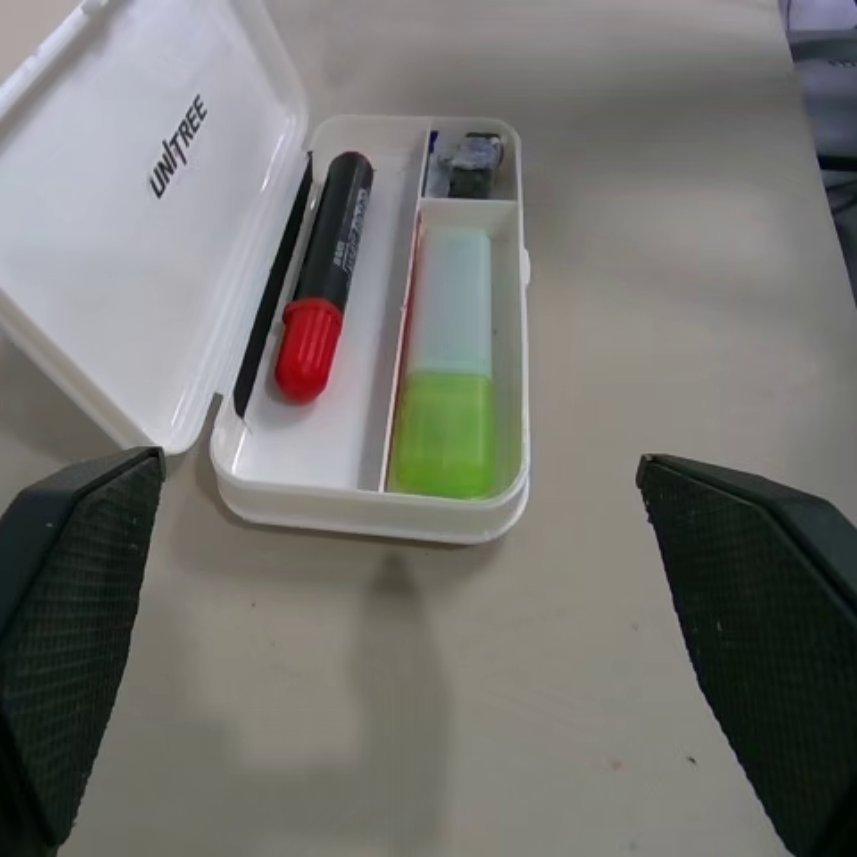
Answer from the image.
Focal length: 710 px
Prompt: Teleop here, how wide is the red marker @ (311, 316) so I can set the jaws?
a: 30 mm b: 16 mm
Response: b

